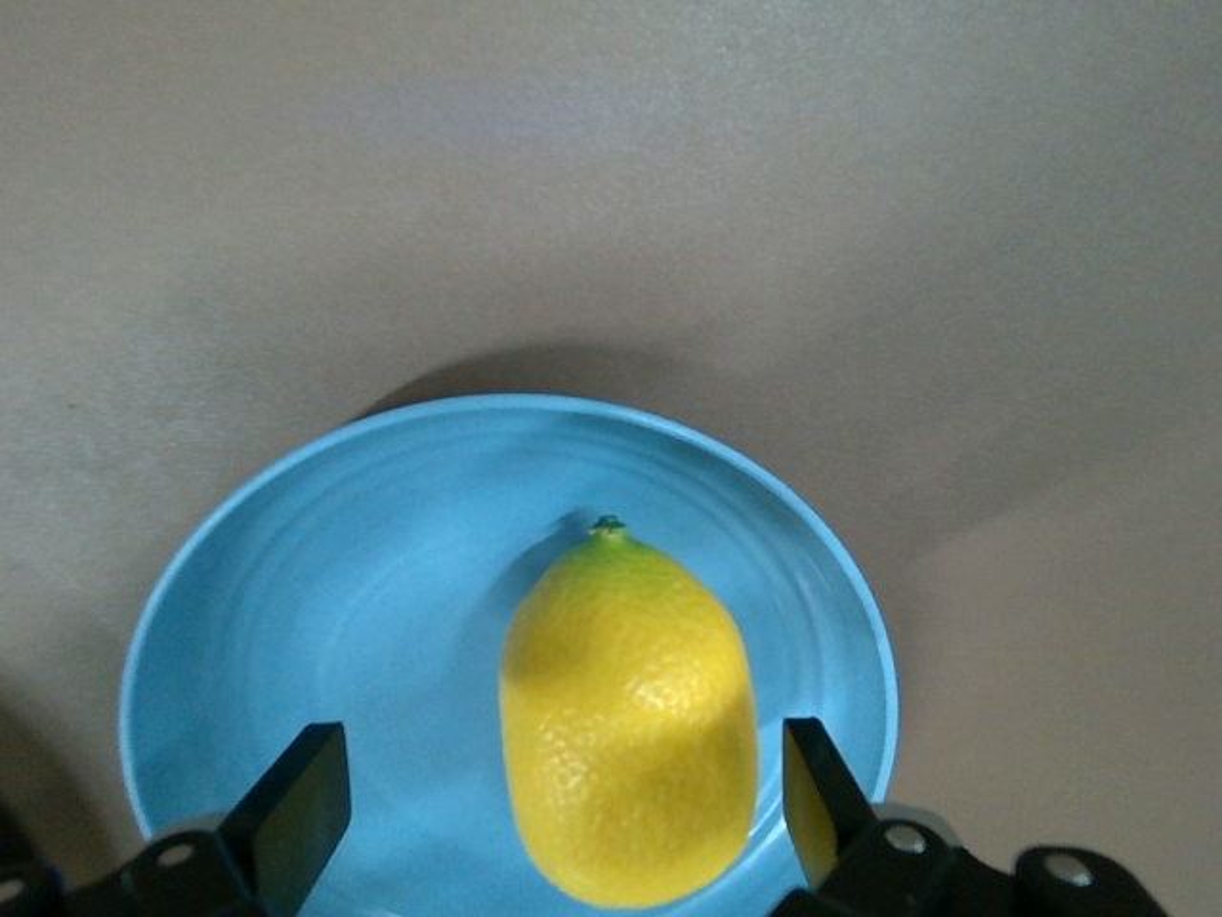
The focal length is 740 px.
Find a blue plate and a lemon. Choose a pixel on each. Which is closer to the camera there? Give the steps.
Blue plate: pixel (287, 614), depth ~ 20.3 cm
Lemon: pixel (629, 717), depth ~ 15.6 cm
Depths: 15.6 < 20.3
Closer: lemon
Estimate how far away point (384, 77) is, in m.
0.173
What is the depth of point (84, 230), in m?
0.180
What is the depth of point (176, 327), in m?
0.188
